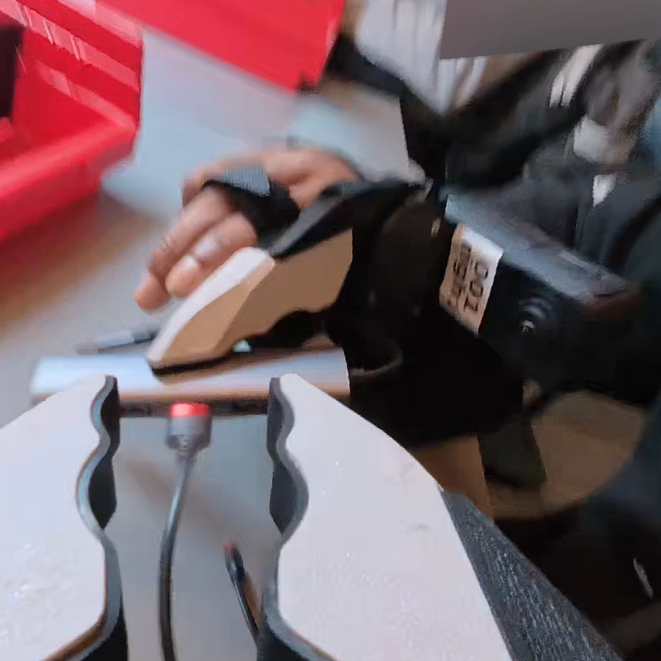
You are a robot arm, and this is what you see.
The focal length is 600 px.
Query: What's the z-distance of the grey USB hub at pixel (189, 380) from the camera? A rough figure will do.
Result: 20 cm
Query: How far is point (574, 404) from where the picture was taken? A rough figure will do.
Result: 155 cm
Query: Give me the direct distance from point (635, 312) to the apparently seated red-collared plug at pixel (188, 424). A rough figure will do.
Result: 16 cm
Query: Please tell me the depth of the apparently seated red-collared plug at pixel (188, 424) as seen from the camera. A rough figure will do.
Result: 19 cm
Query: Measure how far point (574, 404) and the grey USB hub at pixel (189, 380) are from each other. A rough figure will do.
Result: 148 cm
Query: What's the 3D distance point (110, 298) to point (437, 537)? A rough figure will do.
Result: 33 cm
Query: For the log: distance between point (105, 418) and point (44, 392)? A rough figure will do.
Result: 10 cm
